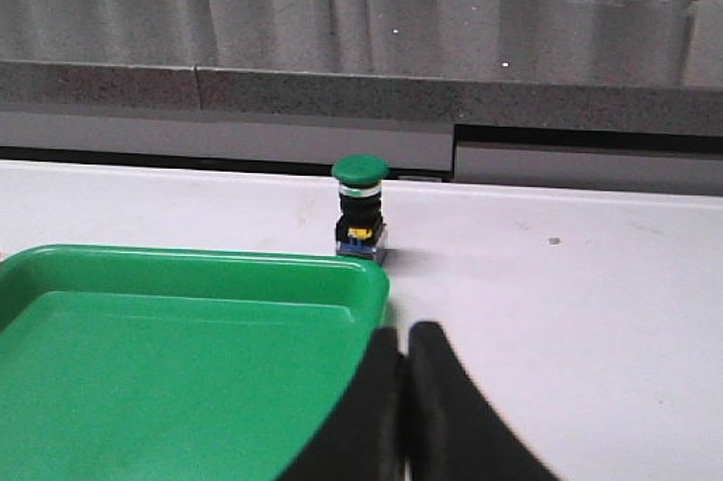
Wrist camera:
If the robot was trying to centre the green tray at (141, 387), did its aim overshoot to the left?
no
If this photo were printed as a transparency, would the green tray at (141, 387) appear on the left or right when viewed face-down?
right
